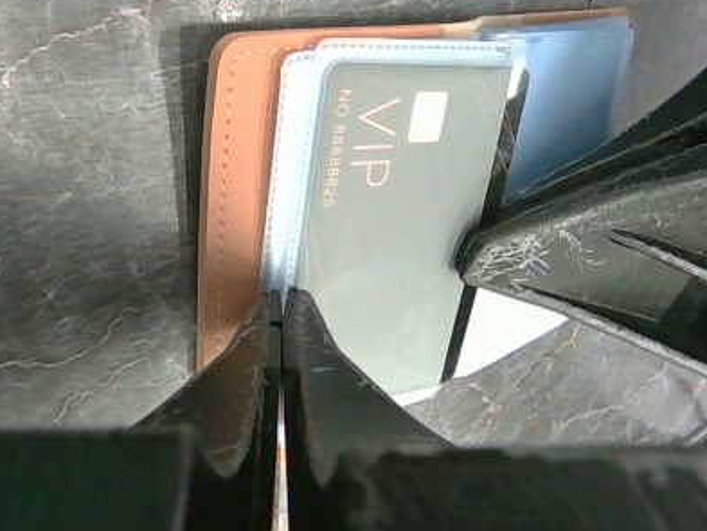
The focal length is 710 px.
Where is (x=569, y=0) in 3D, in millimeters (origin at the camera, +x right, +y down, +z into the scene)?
(62, -77, 204)

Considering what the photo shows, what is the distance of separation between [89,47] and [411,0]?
7.8 centimetres

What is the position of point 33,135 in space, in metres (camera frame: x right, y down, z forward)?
(-0.051, -0.021, 0.107)

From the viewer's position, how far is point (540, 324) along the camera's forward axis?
0.773 ft

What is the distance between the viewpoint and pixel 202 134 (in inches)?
5.11

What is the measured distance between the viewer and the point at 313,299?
155 millimetres

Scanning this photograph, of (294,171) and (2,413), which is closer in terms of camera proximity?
(2,413)

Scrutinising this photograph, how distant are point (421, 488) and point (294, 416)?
0.054m

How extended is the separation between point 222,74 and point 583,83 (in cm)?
11.4

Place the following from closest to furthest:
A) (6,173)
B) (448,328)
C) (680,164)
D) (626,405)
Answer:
(6,173) → (680,164) → (448,328) → (626,405)

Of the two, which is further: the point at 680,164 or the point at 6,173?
the point at 680,164

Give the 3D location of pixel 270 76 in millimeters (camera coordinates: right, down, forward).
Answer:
(-16, -36, 130)

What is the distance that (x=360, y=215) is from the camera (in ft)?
0.510

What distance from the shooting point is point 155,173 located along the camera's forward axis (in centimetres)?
12.5

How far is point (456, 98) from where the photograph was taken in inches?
6.28

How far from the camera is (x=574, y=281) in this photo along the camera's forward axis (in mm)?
183

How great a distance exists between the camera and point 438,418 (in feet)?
0.751

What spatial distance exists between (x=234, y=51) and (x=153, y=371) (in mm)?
65

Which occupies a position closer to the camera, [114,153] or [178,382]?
[114,153]

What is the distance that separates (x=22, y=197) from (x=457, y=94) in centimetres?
9.6

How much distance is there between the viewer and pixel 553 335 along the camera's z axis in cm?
27.1

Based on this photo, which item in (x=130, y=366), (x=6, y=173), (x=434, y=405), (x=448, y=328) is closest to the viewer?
(x=6, y=173)

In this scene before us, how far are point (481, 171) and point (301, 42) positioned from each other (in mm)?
62
